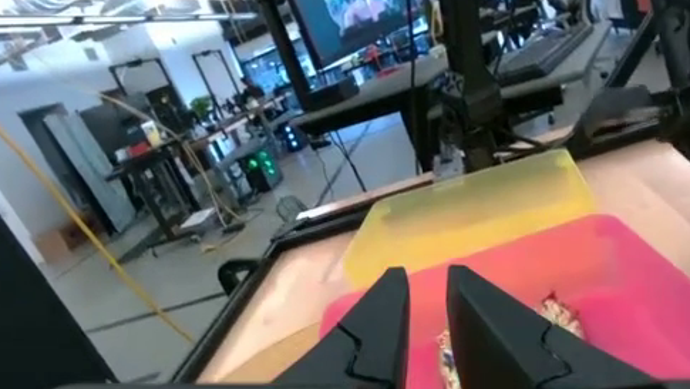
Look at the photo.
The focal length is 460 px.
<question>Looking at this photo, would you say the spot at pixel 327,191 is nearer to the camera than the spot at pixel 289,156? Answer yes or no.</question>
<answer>Yes</answer>
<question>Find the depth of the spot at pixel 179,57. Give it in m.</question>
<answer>5.17 meters</answer>
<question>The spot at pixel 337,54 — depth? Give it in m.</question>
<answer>1.20 meters</answer>
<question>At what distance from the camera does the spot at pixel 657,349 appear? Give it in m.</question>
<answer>0.30 meters</answer>
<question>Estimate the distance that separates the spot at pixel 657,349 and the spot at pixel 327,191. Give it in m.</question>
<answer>3.29 meters</answer>
